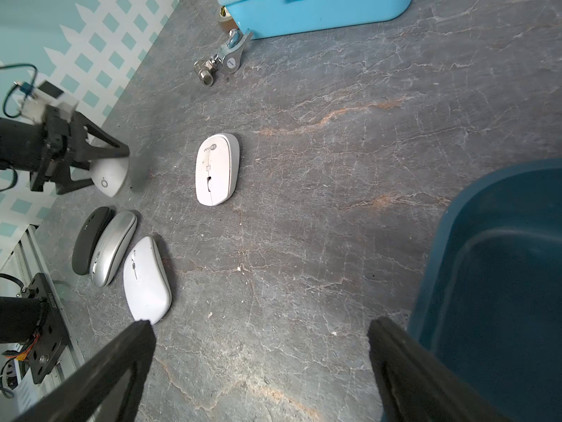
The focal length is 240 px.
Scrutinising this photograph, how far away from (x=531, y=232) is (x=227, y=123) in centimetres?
33.0

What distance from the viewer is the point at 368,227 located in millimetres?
217

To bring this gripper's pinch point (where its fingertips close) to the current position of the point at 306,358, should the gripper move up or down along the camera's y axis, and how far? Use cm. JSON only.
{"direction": "down", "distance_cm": 6.6}

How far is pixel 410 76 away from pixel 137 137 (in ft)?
1.549

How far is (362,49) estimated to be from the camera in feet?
0.942

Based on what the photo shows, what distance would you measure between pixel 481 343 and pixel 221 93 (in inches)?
15.95

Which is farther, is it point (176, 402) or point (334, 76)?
point (334, 76)

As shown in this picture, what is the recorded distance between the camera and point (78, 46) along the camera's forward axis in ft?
1.694

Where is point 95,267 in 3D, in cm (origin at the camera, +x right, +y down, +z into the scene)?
(-27.6, 7.8, 32.8)

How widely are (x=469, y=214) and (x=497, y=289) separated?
0.183 ft

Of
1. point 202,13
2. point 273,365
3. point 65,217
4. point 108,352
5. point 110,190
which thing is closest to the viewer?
point 108,352

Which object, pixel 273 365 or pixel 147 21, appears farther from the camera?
pixel 147 21

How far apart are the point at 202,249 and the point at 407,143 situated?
24.4 centimetres

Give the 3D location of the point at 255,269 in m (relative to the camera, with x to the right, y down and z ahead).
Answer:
(-0.028, 0.056, 0.248)

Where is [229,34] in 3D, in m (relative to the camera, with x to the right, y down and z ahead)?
(-0.098, -0.312, 0.432)

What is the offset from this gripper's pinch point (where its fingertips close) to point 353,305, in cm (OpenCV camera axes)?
(6.6, 2.4, 10.5)

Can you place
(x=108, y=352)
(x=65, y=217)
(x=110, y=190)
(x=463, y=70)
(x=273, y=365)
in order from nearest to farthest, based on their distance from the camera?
(x=108, y=352) → (x=273, y=365) → (x=463, y=70) → (x=110, y=190) → (x=65, y=217)

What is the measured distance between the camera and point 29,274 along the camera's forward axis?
454 millimetres

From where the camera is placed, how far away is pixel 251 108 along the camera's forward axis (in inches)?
13.24

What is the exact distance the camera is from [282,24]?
1.107 ft

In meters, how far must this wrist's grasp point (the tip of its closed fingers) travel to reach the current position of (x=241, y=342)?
0.151

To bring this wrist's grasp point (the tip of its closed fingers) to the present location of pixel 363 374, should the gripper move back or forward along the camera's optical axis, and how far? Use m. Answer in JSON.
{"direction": "forward", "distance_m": 0.087}

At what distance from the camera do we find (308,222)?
0.241m

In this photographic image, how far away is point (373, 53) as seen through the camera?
27.8 cm

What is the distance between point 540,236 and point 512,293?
3.7cm

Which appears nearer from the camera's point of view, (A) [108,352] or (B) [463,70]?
(A) [108,352]

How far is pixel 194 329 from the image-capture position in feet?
0.827
